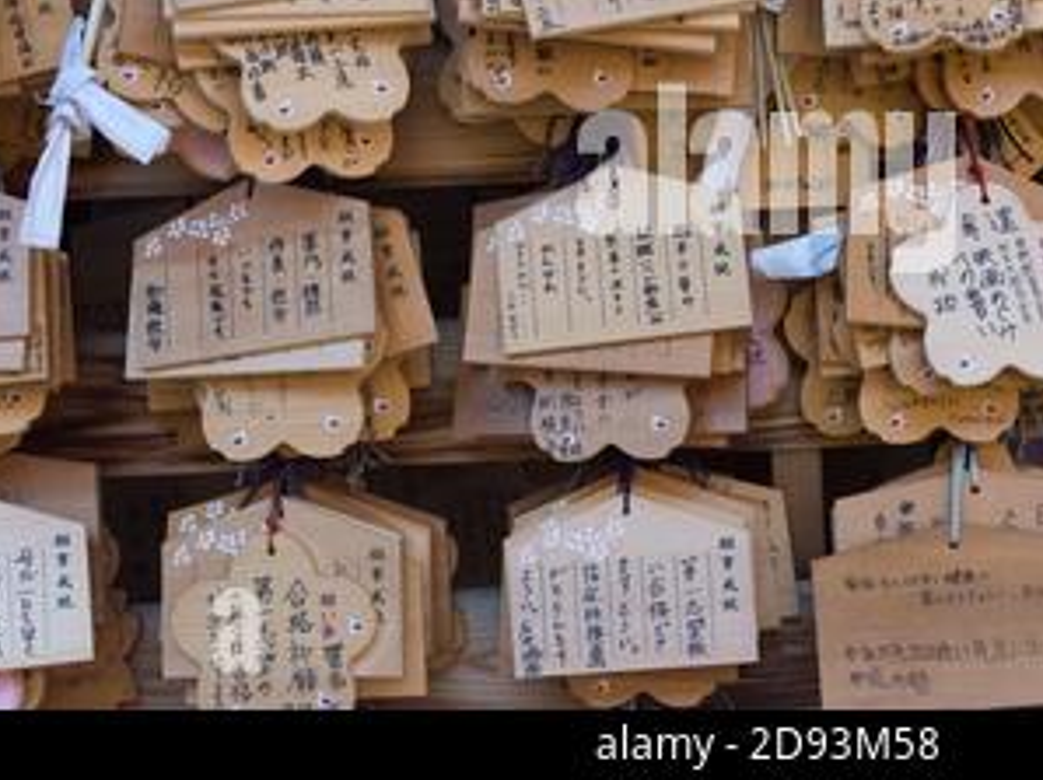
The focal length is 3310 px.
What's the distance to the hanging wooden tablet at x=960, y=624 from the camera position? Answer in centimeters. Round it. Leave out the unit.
160
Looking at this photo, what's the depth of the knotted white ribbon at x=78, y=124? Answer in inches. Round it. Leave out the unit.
62
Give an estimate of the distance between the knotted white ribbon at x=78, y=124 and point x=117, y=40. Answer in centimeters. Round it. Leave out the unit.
4
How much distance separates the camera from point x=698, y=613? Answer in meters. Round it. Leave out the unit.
1.61
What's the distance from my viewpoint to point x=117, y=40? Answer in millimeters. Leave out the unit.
1577
